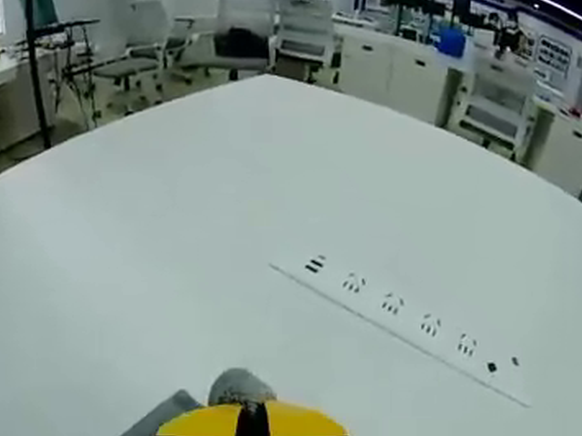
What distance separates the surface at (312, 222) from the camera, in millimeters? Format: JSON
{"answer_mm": 397}
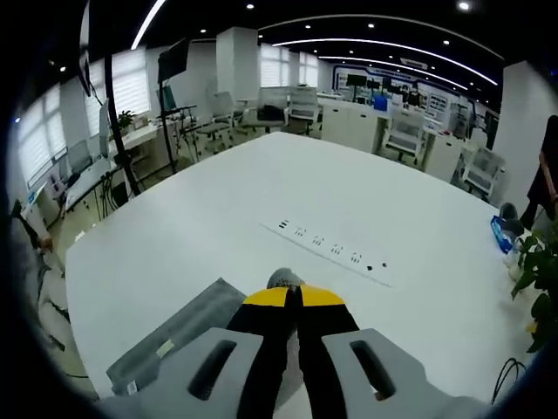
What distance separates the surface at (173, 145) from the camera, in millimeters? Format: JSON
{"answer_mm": 1978}
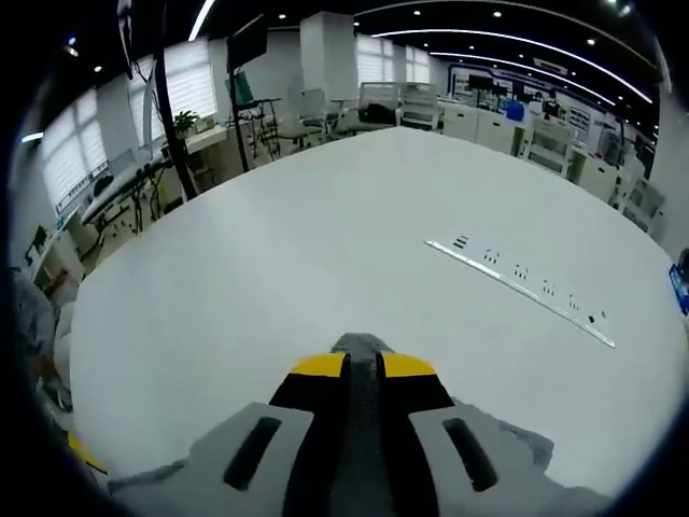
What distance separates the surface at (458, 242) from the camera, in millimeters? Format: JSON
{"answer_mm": 260}
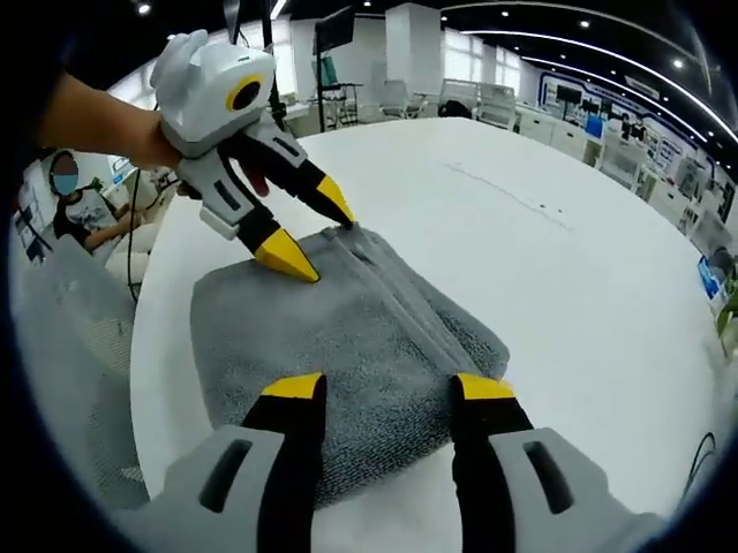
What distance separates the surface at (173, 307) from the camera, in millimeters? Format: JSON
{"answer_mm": 206}
